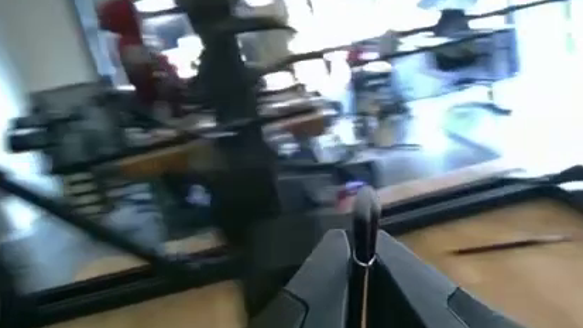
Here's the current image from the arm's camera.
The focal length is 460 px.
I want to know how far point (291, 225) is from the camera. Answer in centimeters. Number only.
24.5
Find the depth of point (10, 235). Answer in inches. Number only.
23.5
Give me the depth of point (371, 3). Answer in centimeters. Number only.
430.3
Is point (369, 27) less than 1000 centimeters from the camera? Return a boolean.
true
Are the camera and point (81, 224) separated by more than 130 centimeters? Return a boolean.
false
